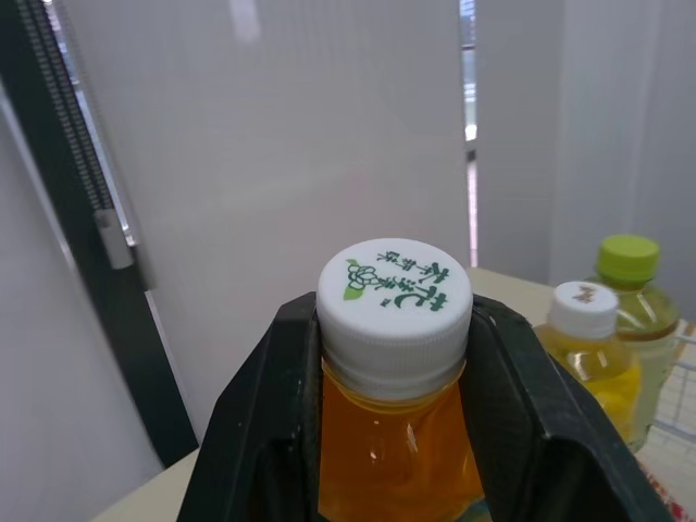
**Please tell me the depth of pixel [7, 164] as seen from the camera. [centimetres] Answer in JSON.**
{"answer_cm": 44.8}

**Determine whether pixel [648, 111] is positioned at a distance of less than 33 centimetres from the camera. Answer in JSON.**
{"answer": false}

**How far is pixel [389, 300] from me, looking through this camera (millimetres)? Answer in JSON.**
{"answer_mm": 79}

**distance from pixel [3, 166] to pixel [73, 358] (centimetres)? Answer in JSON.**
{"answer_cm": 25.1}

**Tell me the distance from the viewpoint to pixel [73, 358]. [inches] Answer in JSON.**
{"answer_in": 21.8}

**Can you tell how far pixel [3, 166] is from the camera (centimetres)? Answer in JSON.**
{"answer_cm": 44.7}

